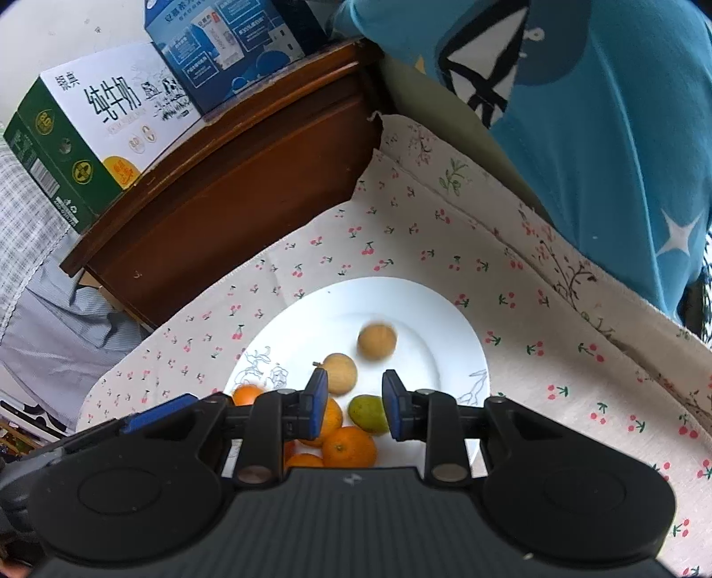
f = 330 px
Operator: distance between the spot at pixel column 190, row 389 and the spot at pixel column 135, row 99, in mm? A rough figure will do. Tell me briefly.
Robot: Roughly 409 millimetres in a straight line.
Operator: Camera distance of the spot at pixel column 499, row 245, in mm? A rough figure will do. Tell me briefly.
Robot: Close to 208 millimetres.
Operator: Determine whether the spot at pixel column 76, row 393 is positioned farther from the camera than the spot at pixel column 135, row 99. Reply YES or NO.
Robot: YES.
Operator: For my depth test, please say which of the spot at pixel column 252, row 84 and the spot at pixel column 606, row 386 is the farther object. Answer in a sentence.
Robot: I'd go with the spot at pixel column 252, row 84.
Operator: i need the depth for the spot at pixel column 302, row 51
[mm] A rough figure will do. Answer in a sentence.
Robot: I'd estimate 393 millimetres.
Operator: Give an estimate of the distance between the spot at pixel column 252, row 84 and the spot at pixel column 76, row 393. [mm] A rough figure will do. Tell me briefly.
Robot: Around 733 millimetres.
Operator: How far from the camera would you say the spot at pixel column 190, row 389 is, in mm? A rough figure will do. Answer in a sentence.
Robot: I'd estimate 301 millimetres.
